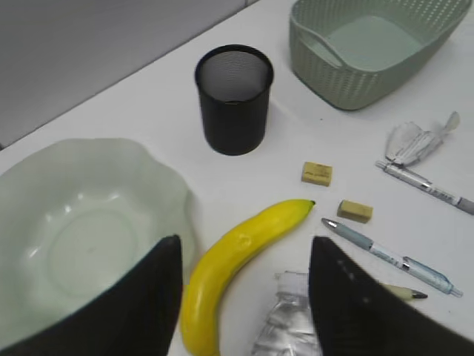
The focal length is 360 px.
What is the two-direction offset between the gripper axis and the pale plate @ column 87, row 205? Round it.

17 cm left / 11 cm down

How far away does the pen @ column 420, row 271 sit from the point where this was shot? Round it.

37 cm

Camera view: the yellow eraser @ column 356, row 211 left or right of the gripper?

right

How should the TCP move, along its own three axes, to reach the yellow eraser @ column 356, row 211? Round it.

12 cm right / 11 cm down / 24 cm forward

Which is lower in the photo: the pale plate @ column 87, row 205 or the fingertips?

the fingertips

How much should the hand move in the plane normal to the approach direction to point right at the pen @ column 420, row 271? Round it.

18 cm right / 16 cm down

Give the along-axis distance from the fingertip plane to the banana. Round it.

21 cm

